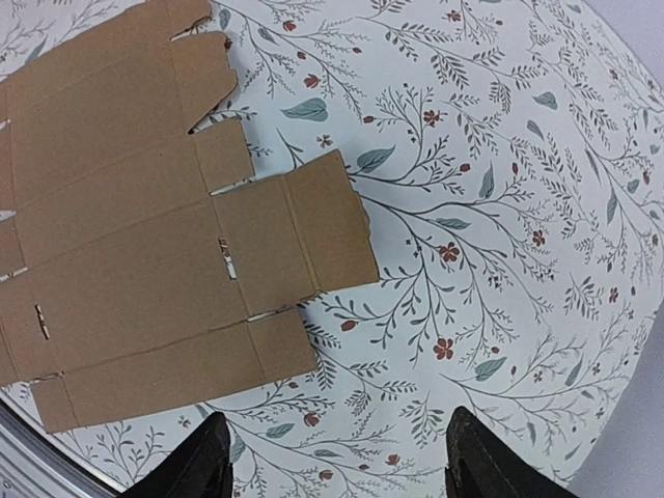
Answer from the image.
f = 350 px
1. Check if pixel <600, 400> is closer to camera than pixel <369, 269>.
No
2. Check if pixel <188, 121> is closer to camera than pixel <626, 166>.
Yes
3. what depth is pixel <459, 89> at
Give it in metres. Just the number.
0.263
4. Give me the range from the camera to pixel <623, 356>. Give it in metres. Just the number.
0.291
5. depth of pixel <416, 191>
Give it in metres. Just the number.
0.258
